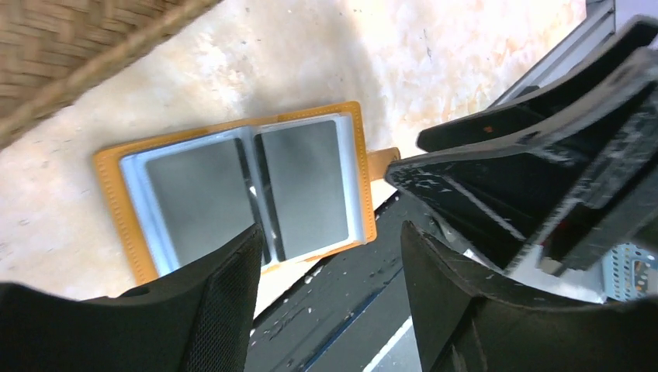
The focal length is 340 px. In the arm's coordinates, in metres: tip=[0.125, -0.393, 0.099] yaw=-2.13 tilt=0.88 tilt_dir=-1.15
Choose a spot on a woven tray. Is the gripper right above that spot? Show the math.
Woven tray: at (71, 40)
Spot straight below the gripper: (266, 198)
Gap right in the picture: about -0.090 m
Gap up in the picture: about 0.083 m
Picture right, in the arm's axes = (cos(yaw), sin(yaw)) = (cos(-2.13), sin(-2.13)) = (-0.531, -0.848)
Picture up, in the arm's axes = (-sin(yaw), cos(yaw)) = (0.848, -0.531)
Move = gap right * picture right + gap up * picture up = -0.090 * (-0.531, -0.848) + 0.083 * (0.848, -0.531) = (0.118, 0.032) m
Goal = tip + move = (0.125, -0.393) + (0.118, 0.032) = (0.243, -0.361) m
Distance to move = sqrt(0.118^2 + 0.032^2) = 0.122 m
Lined up (within 0.02 m)? 0.122 >= 0.02, so no
